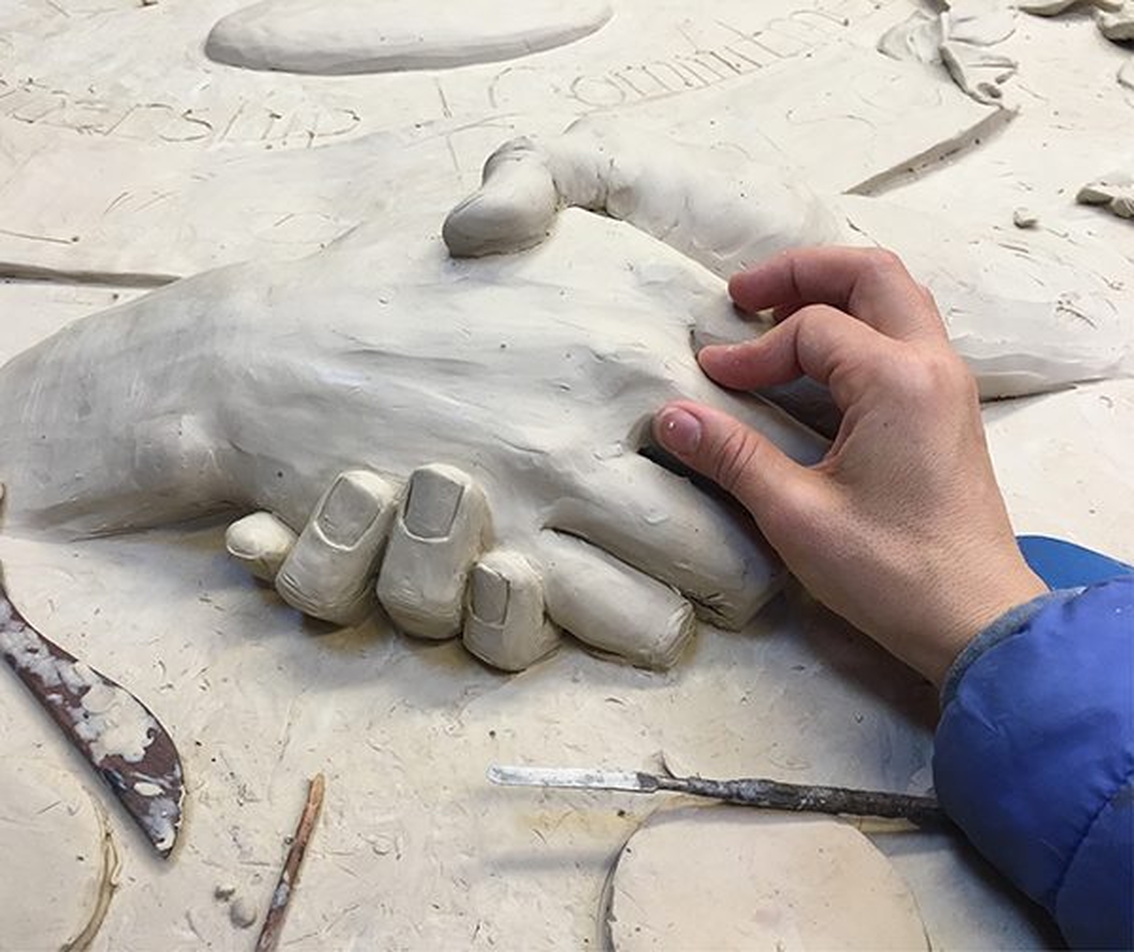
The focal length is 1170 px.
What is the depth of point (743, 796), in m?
0.32
